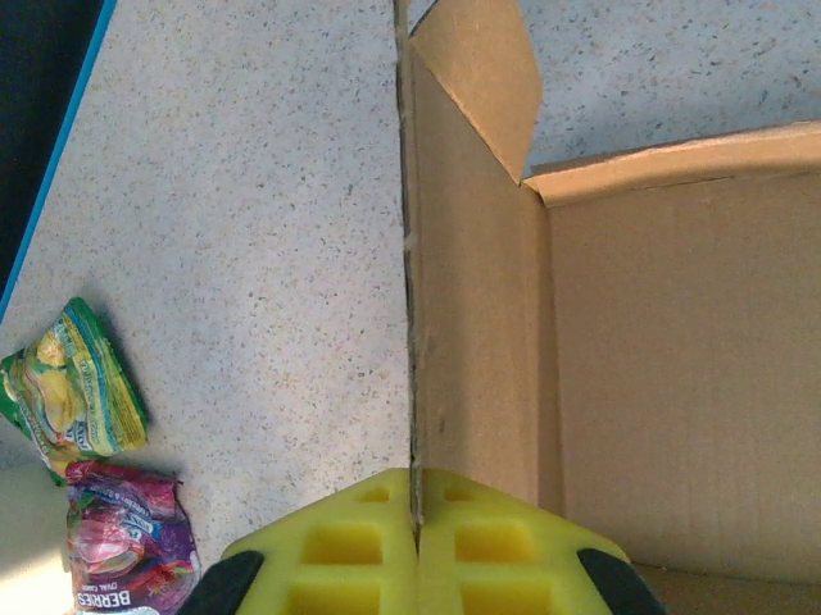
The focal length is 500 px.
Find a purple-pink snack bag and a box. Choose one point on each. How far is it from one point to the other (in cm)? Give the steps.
Purple-pink snack bag: pixel (132, 554), depth ≈ 39.2 cm
Box: pixel (617, 308), depth ≈ 25.0 cm
Gap in the image plane ≈ 37.7 cm
Depth gap = 39.2 - 25.0 = 14.2 cm
Distance = √(gap in the image plane² + depth gap²) = √(37.7² + 14.2²) = 40.3 cm
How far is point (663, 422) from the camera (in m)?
0.24
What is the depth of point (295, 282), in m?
0.35
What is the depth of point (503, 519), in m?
0.07
